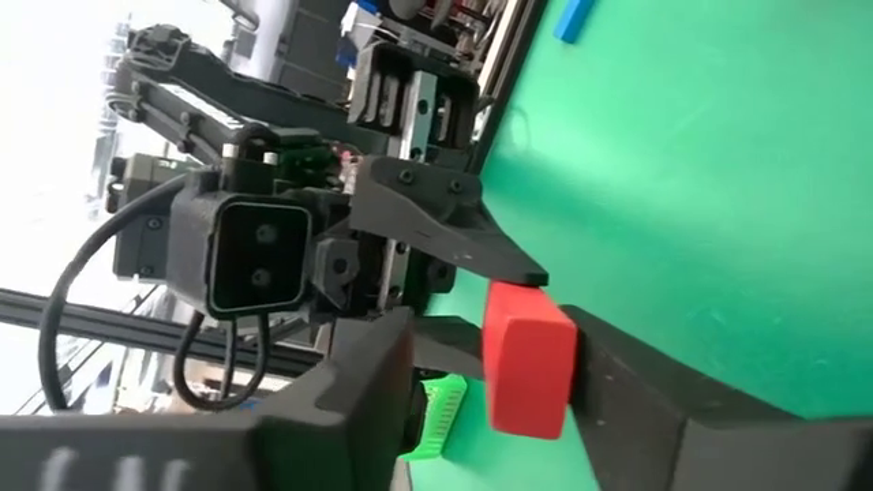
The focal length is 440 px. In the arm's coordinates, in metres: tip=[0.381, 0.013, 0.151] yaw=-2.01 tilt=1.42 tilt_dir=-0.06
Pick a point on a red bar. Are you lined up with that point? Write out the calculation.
Red bar: at (525, 358)
Where the gripper would land if it went straight down: (492, 326)
Gap right in the image ≈ 0.013 m
Gap up in the image ≈ -0.016 m
Image right, in the arm's axes = (cos(yaw), sin(yaw)) = (cos(-2.01), sin(-2.01)) = (-0.425, -0.905)
Image up, in the arm's axes = (-sin(yaw), cos(yaw)) = (0.905, -0.425)
Move = gap right * image right + gap up * image up = 0.013 * (-0.425, -0.905) + (-0.016) * (0.905, -0.425) = (-0.020, -0.005) m
Target = tip + move = (0.381, 0.013) + (-0.020, -0.005) = (0.361, 0.008) m
Length of the move = sqrt((-0.020)^2 + (-0.005)^2) = 0.021 m
Lined up (within 0.02 m)? 0.021 >= 0.02, so no
